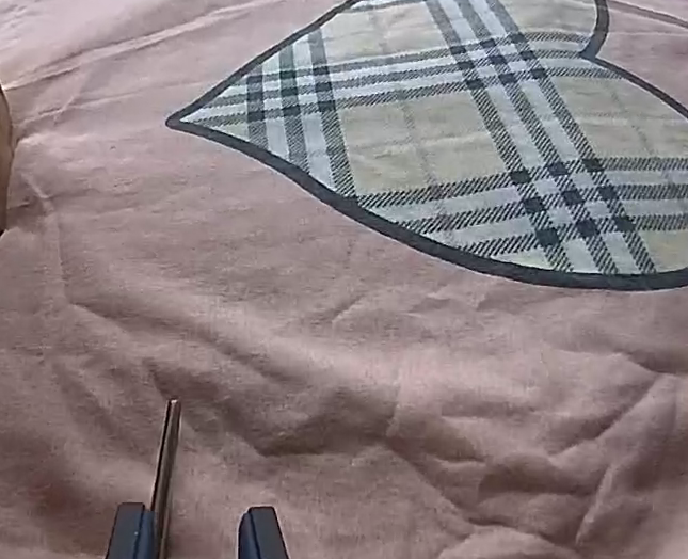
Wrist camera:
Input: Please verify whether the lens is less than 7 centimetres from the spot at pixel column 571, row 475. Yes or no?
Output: No.
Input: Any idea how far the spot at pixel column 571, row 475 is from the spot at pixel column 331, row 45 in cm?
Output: 18.9
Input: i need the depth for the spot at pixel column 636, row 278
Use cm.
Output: 17.0
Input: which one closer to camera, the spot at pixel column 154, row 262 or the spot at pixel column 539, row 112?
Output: spot at pixel column 154, row 262
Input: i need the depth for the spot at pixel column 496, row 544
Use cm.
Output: 12.7
